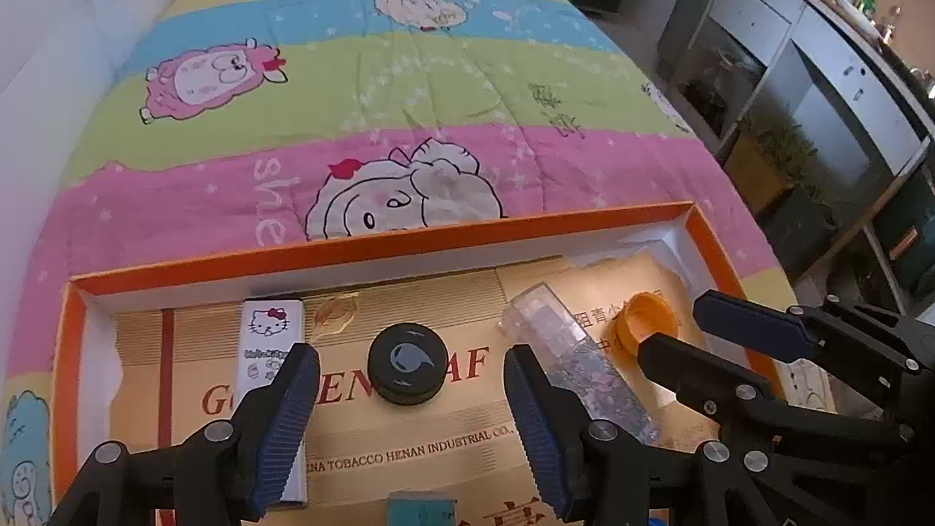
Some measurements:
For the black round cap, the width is 1 in.
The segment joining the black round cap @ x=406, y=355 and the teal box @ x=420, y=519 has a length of 2 in.
